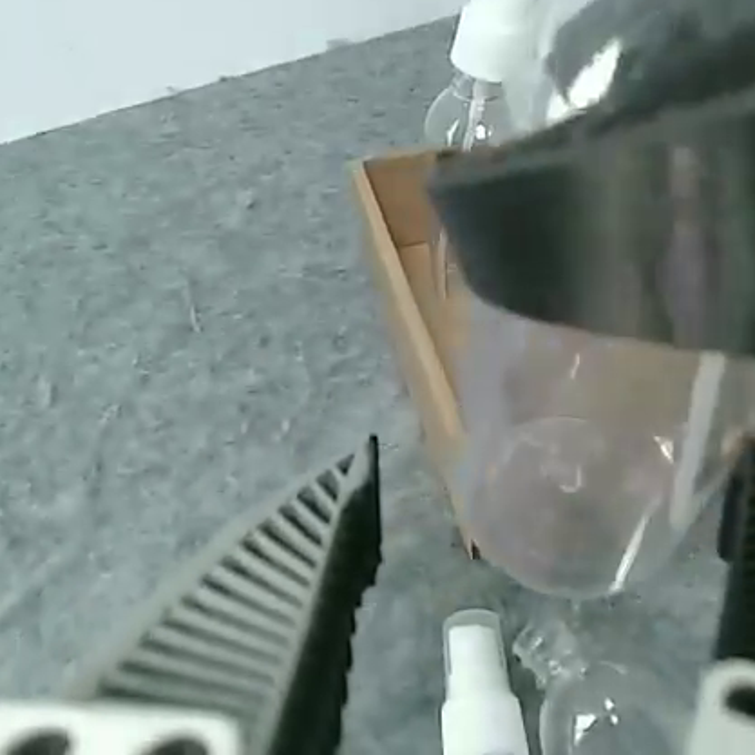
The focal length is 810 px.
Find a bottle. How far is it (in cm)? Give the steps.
Pixel: (468, 116)
Endpoints: (457, 33), (528, 57)
Span in the image = √((528 − 457)² + (57 − 33)²) = 75 px
True span ≈ 2.7 cm
Distance = focal length × true span ÷ span in the image = 810 × 2.7 ÷ 75 = 29.2 cm
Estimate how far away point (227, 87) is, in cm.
55.2
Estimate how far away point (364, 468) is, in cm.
11.9
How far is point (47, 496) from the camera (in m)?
0.33
